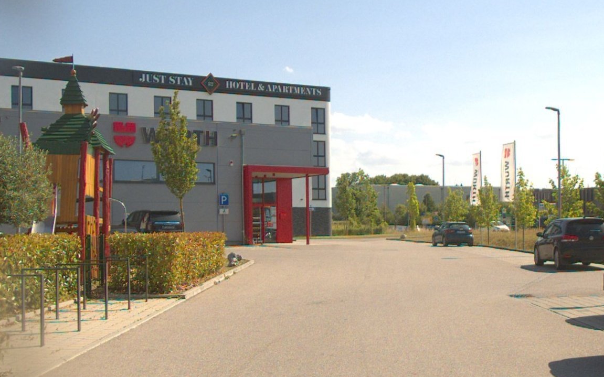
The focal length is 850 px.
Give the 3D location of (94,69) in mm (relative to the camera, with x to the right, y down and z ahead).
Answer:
(-18159, -9911, 74939)

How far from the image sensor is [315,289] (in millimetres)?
18390

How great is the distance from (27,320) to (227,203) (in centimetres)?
3680

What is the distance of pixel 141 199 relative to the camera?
4574 cm

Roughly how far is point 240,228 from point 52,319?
3595 centimetres

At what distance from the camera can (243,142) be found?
48759mm

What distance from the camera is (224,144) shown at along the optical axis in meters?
48.3

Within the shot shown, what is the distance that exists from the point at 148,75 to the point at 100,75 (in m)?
4.41

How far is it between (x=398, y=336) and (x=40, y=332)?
465 cm

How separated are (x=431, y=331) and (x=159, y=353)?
12.8 feet

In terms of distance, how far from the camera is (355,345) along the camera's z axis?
10006mm

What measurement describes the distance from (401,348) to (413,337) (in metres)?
1.01

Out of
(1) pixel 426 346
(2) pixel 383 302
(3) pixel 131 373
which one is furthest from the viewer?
(2) pixel 383 302

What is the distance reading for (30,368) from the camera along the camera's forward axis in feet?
26.9

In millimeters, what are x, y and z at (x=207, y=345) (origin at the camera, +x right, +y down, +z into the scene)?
(-1127, 1772, 10034)

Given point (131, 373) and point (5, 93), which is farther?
point (5, 93)

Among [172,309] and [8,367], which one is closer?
[8,367]

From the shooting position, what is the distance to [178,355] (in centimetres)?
920

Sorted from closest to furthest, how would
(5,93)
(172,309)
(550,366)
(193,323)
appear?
(550,366) → (193,323) → (172,309) → (5,93)

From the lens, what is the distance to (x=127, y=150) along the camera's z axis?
149 ft

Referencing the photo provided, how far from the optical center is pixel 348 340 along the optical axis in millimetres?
10459

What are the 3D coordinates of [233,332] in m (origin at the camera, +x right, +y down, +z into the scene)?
(-0.90, 1.82, 11.19)
